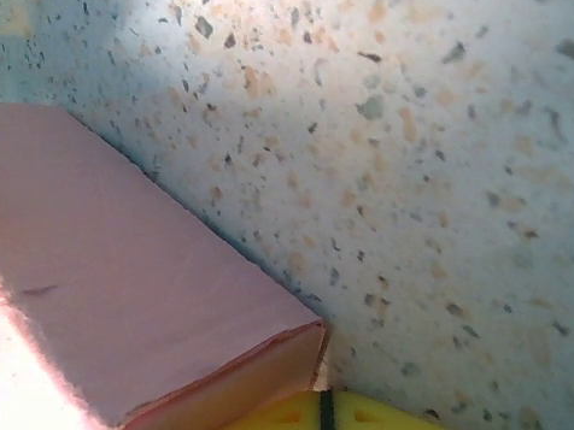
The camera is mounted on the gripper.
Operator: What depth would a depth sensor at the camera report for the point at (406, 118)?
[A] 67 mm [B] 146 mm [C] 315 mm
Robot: [A]
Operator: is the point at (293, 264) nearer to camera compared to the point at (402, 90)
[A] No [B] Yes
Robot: [A]
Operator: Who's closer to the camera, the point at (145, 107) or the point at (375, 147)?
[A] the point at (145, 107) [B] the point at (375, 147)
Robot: [B]
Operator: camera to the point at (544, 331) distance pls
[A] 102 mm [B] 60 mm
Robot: [B]
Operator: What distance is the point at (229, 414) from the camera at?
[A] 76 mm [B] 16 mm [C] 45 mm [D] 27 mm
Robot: [A]
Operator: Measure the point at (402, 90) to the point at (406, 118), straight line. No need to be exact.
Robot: 4 mm
